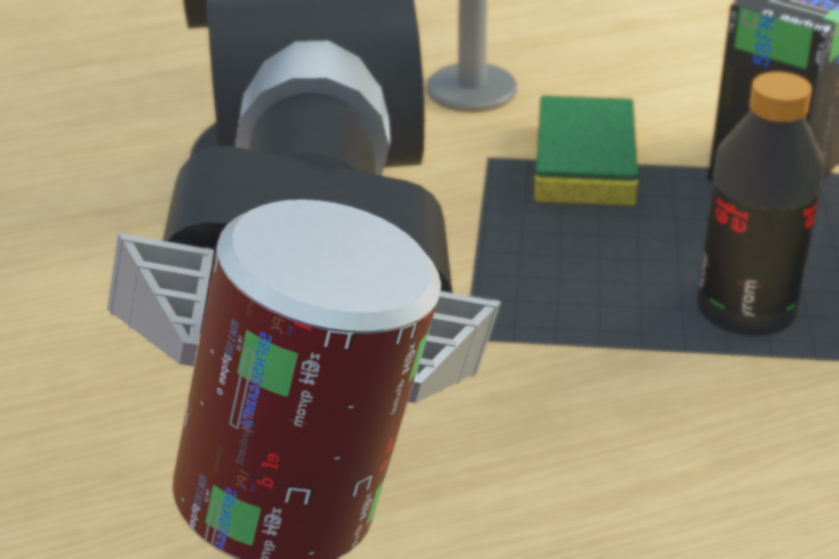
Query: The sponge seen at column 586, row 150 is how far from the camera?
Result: 93 cm.
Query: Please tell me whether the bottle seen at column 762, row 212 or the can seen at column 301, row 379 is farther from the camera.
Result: The bottle.
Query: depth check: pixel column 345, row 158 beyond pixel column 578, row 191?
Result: No.
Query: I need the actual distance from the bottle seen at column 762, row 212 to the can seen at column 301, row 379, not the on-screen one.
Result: 40 cm.
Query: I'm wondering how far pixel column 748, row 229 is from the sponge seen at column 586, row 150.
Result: 18 cm.
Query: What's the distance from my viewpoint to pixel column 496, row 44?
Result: 111 cm.
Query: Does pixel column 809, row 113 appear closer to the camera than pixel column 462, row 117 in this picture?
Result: Yes.
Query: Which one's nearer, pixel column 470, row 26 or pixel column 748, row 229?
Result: Pixel column 748, row 229.
